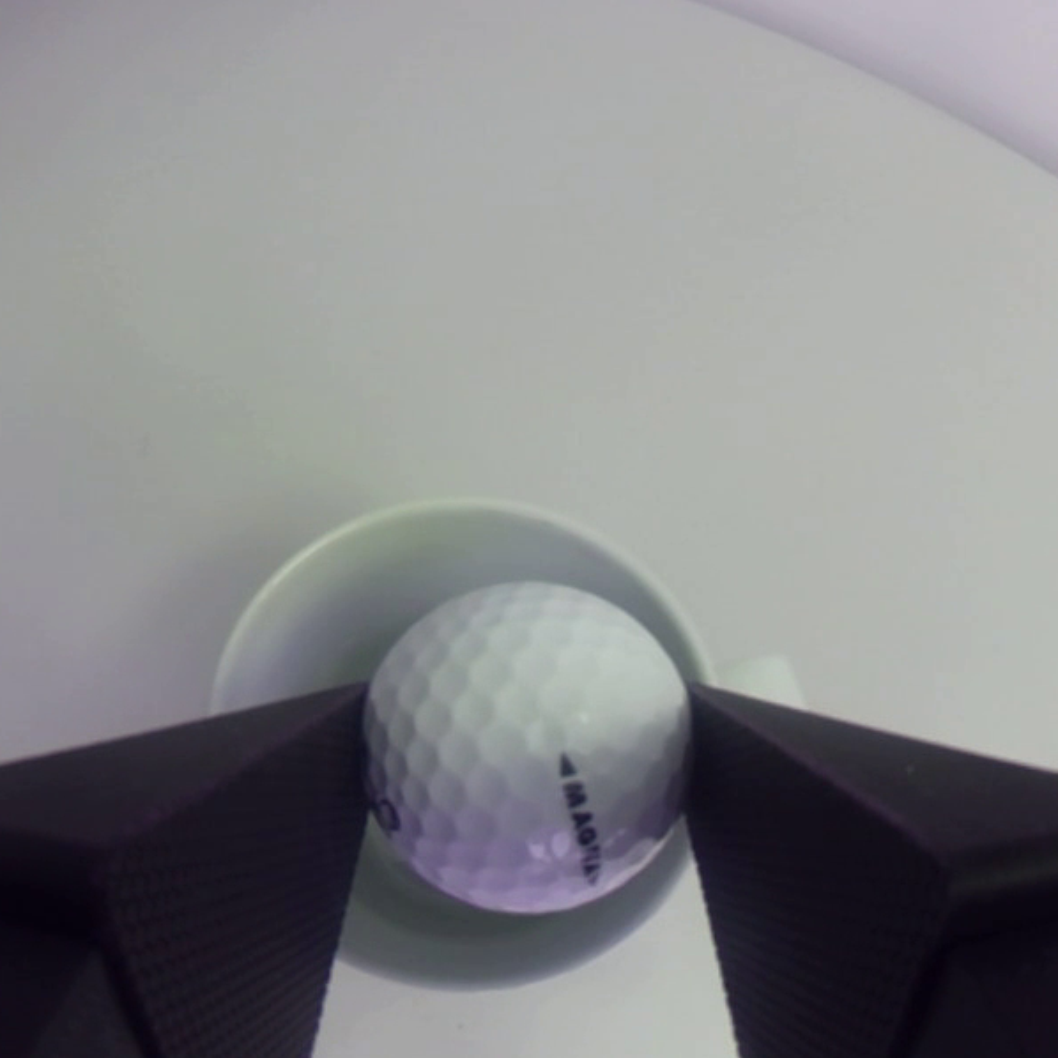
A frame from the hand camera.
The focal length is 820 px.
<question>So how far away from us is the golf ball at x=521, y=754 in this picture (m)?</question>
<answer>About 0.112 m.</answer>
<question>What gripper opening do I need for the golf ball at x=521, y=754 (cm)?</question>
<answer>About 5.0 cm.</answer>
